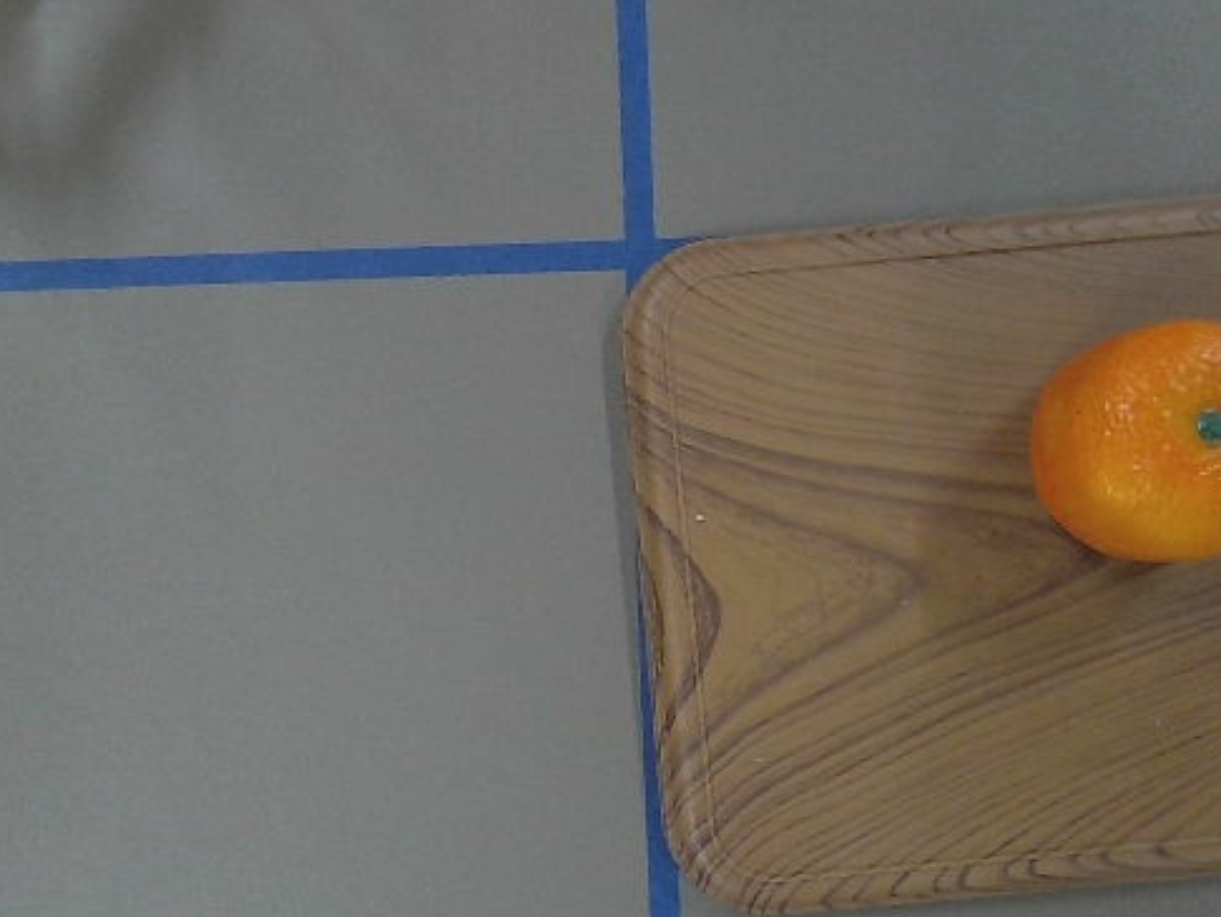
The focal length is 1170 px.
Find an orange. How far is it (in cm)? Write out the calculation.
Pixel: (1169, 438)
Opposite edges: (1172, 322), (1172, 561)
Size in the image = 561 - 322 = 239 px
Actual size ≈ 6.7 cm
Distance from the camera = focal length × actual size / size in the image = 1170 × 6.7 / 239 = 32.8 cm
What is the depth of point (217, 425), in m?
0.39
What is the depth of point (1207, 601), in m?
0.37
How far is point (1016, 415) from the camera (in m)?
0.37
